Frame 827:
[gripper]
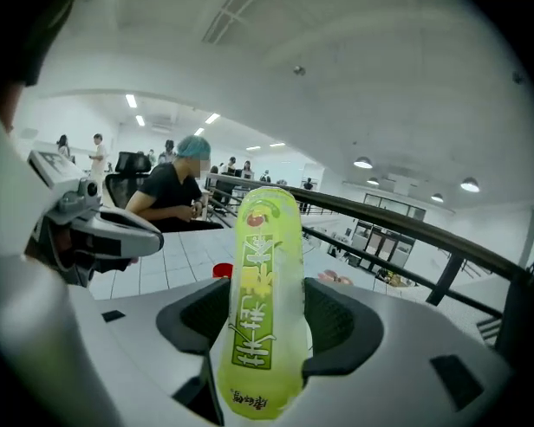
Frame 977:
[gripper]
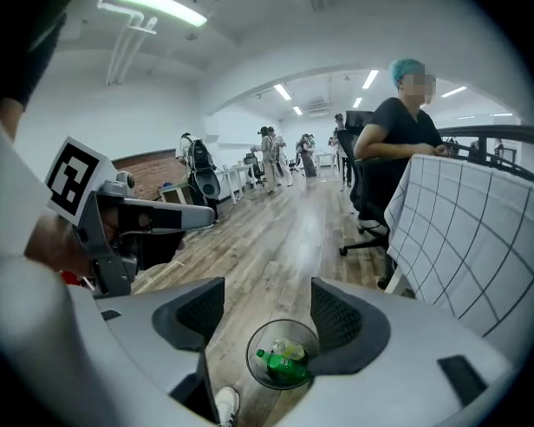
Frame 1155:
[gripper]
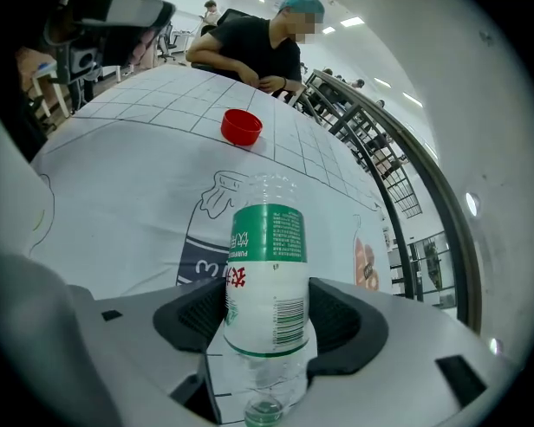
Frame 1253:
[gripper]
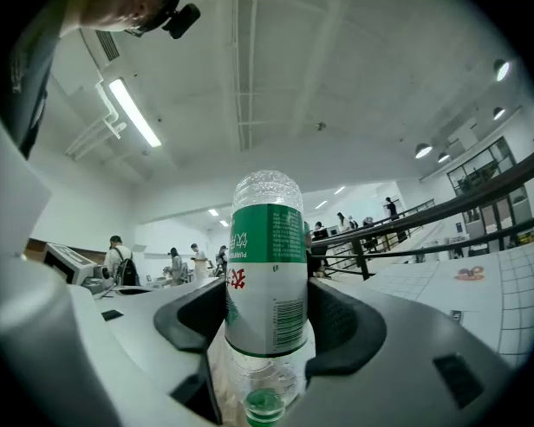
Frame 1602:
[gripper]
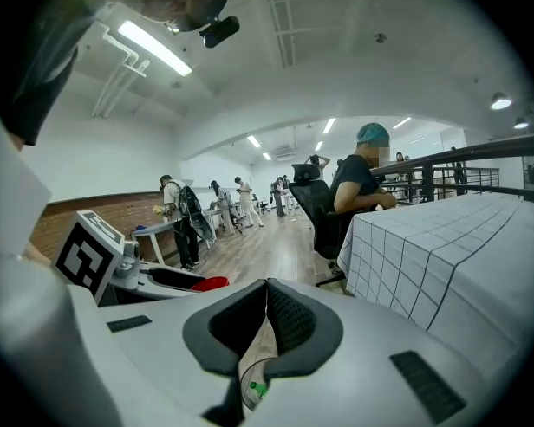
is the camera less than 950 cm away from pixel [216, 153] yes
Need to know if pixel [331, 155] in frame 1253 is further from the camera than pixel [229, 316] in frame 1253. yes
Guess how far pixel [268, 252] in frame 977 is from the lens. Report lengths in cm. 115
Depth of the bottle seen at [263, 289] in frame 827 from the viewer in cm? 8
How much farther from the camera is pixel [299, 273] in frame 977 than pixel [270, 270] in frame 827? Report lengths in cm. 79
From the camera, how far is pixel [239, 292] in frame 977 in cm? 80
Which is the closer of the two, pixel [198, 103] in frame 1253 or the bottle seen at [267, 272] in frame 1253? bottle seen at [267, 272] in frame 1253
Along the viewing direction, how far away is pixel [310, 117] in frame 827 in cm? 293
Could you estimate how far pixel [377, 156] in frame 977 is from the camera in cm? 48
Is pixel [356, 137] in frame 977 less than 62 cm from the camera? no
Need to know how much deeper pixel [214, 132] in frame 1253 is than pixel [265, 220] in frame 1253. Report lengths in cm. 219
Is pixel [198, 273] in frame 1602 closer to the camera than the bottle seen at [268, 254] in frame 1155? no
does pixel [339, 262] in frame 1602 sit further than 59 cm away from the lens no
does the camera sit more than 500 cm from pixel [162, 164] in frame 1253 no
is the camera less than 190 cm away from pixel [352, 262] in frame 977 yes
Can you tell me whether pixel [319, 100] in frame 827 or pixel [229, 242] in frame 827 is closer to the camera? pixel [229, 242] in frame 827
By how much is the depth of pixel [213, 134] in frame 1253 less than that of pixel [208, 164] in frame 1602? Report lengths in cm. 144
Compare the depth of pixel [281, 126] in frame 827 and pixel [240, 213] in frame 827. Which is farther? pixel [281, 126] in frame 827
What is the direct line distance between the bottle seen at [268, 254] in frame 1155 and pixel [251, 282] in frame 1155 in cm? 2
